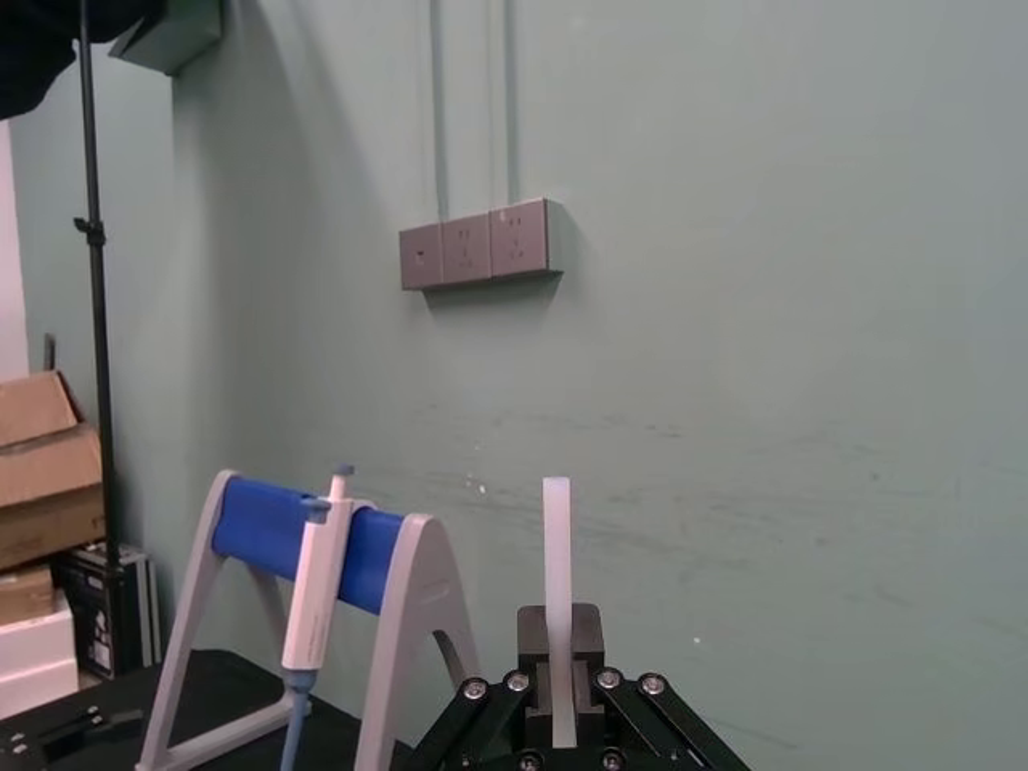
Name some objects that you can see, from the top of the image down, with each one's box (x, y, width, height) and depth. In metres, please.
grey wall socket: [490, 199, 64, 77], 0.784 m
grey wall socket: [442, 214, 50, 70], 0.837 m
grey wall socket: [400, 223, 43, 68], 0.891 m
brown cardboard box: [0, 373, 104, 197], 1.535 m
black box: [51, 543, 111, 136], 1.104 m
brown cardboard box: [0, 565, 55, 61], 1.457 m
white box: [0, 593, 75, 86], 1.437 m
white box: [0, 657, 77, 63], 1.409 m

